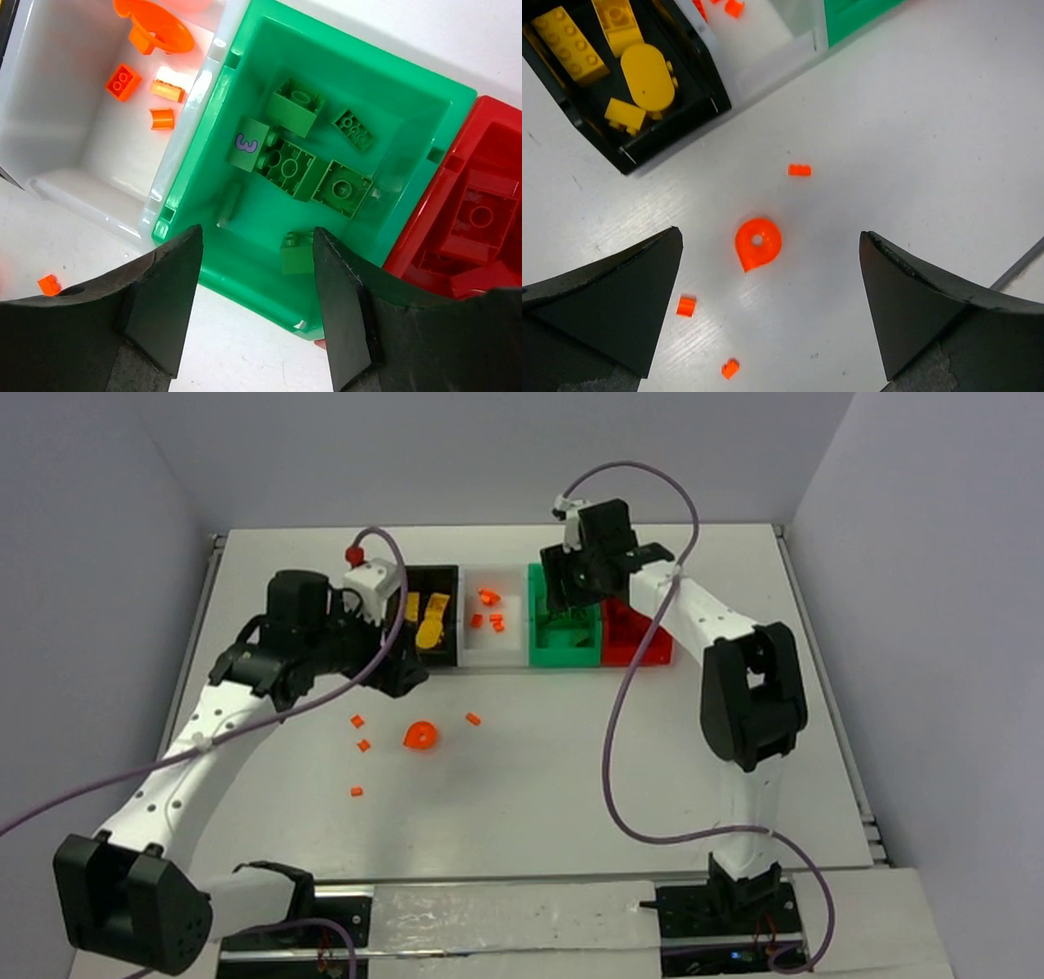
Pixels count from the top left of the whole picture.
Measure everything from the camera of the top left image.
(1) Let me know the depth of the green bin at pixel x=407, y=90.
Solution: approx. 16.2 centimeters
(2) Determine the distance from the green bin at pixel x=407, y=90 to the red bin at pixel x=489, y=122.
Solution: approx. 4.0 centimeters
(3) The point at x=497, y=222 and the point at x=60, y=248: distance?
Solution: approx. 33.6 centimeters
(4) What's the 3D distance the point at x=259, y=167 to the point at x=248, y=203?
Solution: approx. 5.0 centimeters
